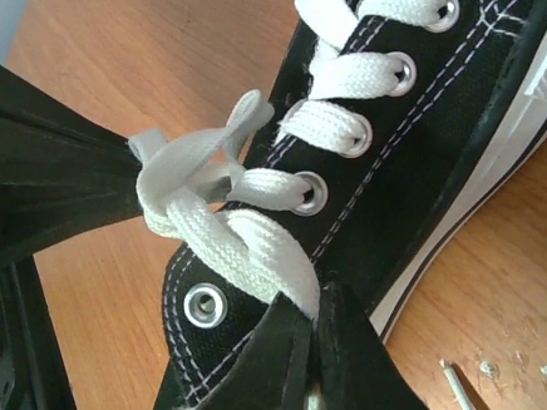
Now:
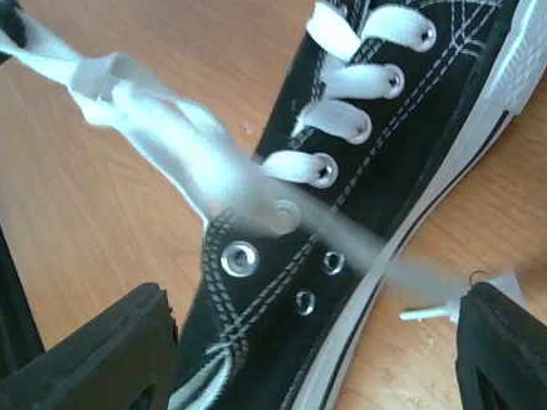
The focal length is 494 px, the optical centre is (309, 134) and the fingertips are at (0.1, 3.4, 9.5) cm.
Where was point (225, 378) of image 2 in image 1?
out of view
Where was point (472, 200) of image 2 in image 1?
[510, 219]
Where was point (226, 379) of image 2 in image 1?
out of view
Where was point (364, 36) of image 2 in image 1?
[361, 15]
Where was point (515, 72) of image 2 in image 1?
out of view
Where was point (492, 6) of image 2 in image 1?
out of view
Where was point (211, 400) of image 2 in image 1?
out of view
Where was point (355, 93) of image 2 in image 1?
[348, 92]
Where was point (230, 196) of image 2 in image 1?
[182, 234]
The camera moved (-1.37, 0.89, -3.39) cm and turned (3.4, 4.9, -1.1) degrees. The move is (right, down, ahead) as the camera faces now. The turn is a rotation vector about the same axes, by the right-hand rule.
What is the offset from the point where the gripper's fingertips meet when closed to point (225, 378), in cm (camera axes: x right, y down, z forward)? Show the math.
Same point in image 1: out of view, so can't triangulate
Depth ≈ 13.4 cm
Right of the camera = (x - centre x) * depth / focal length = (225 - 309) * 13.4 / 494 = -2.3 cm
Down from the camera = (y - centre y) * depth / focal length = (378 - 134) * 13.4 / 494 = 6.6 cm
Offset = (right, down, depth) - fingertips = (-2.3, 6.6, 13.4) - (0.1, 3.4, 9.5) = (-2.4, 3.2, 3.9) cm
Would closing now pinch that exact spot? no
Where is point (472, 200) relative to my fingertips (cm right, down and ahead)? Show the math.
Same point in image 1: (510, 219)
Lens distortion: small
Corrected for the turn = (510, 219) rotated by (-3.4, -4.9, 1.1) degrees = (462, 250)
Shift in y = 250 - 200 = 50 px
Pixels from centre = 250 - 134 = 116 px
Depth = (focal length * move down - pixels from centre * move ahead) / shift = (494 * 0.89 - 116 * (-3.39)) / 50 = (439.66 - (-393.24)) / 50 = 832.9 / 50 = 16.7 cm
Right of the camera = (x - centre x) * depth / focal length = (472 - 309) * 16.7 / 494 = 5.5 cm
Down from the camera = (y - centre y) * depth / focal length = (200 - 134) * 16.7 / 494 = 2.2 cm
Offset = (right, down, depth) - fingertips = (5.5, 2.2, 16.7) - (0.1, 3.4, 9.5) = (5.4, -1.2, 7.2) cm
Would closing now pinch that exact spot? no
